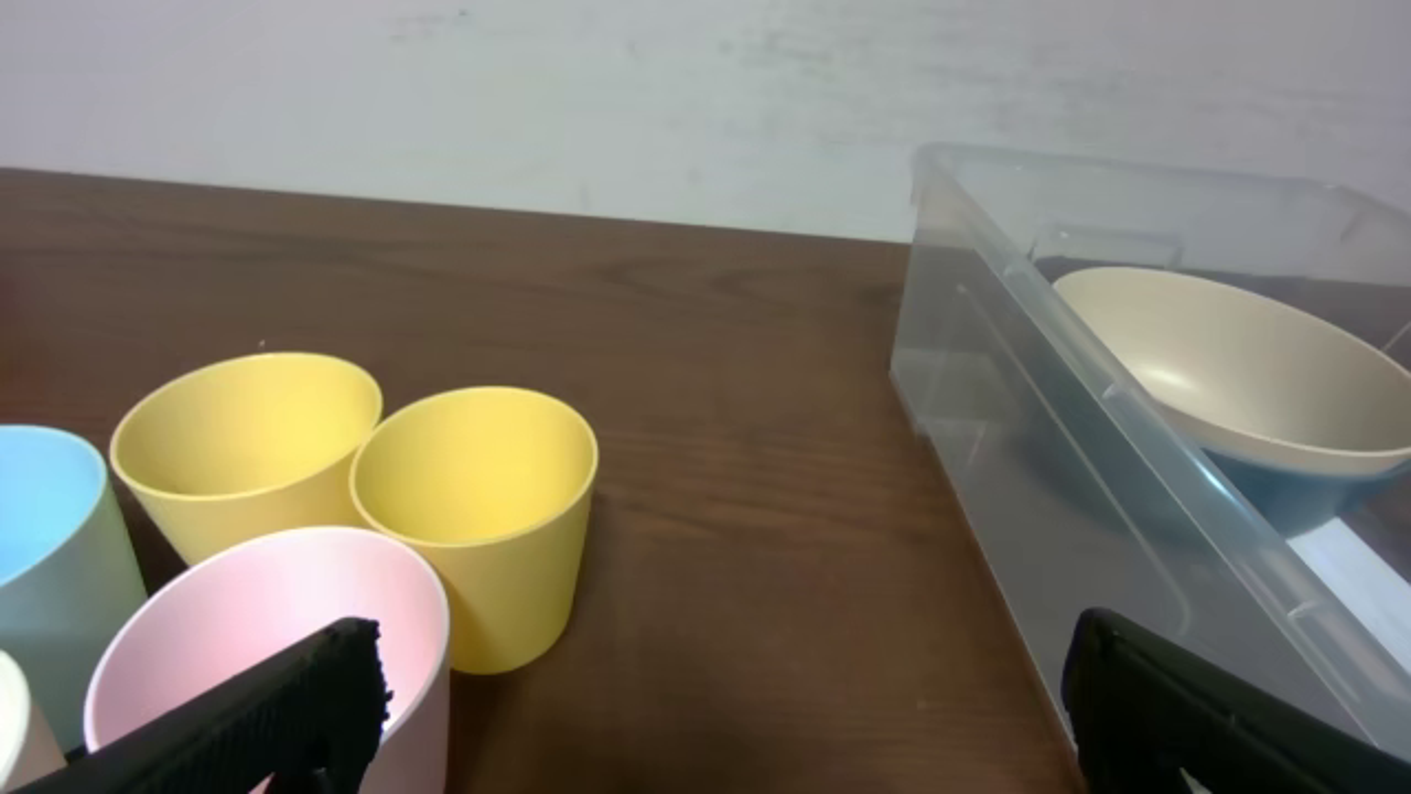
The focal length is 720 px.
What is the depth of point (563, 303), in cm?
48.4
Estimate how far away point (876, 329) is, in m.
0.497
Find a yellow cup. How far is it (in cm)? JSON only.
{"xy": [477, 464], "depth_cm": 27.4}
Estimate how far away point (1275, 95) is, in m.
0.559
